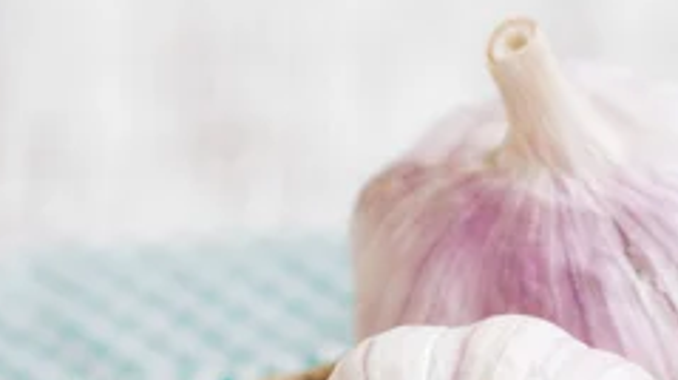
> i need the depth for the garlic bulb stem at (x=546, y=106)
43.6 cm
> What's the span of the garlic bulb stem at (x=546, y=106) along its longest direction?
2.0 cm
